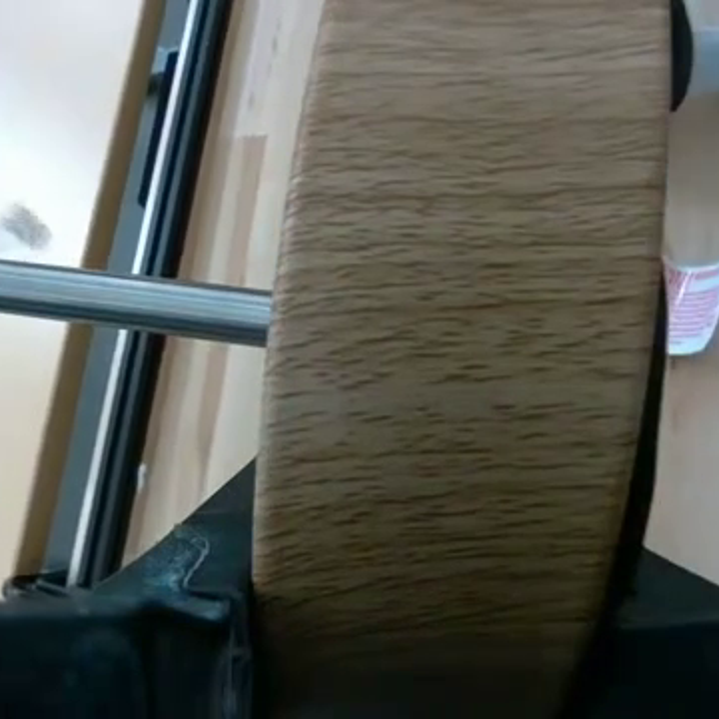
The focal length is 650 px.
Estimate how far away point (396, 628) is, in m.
0.067
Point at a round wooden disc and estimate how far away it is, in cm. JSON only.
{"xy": [466, 298], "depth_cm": 6.6}
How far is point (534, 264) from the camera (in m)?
0.065
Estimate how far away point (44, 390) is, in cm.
49.8
